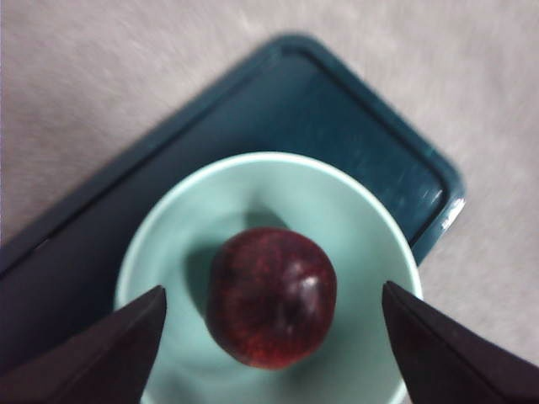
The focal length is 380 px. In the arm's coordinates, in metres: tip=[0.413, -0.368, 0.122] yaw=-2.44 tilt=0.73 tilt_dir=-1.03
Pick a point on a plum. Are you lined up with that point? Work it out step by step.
Plum: at (271, 297)
Going straight down, the gripper lands at: (269, 303)
Gap right in the image ≈ 0.001 m
Gap up in the image ≈ 0.003 m
Image right, in the arm's axes = (cos(yaw), sin(yaw)) = (cos(-2.44), sin(-2.44)) = (-0.764, -0.645)
Image up, in the arm's axes = (-sin(yaw), cos(yaw)) = (0.645, -0.764)
Move = gap right * image right + gap up * image up = 0.001 * (-0.764, -0.645) + 0.003 * (0.645, -0.764) = (0.001, -0.003) m
Goal = tip + move = (0.413, -0.368) + (0.001, -0.003) = (0.414, -0.371) m
Distance to move = sqrt(0.001^2 + (-0.003)^2) = 0.003 m
Lined up (within 0.02 m)? 0.003 < 0.02, so yes
